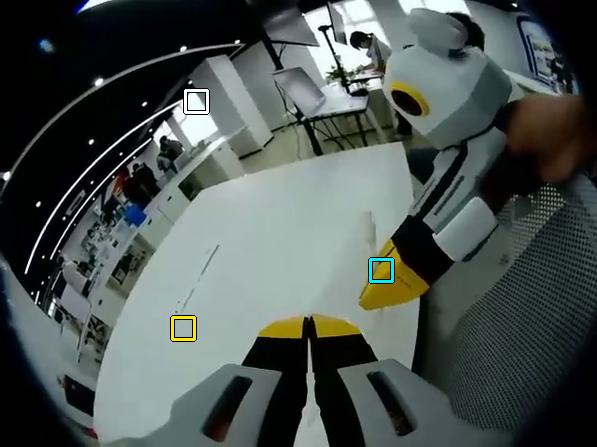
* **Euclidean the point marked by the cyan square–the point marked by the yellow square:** 55 centimetres.
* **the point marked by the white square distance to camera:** 386 centimetres.
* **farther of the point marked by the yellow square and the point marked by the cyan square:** The point marked by the yellow square.
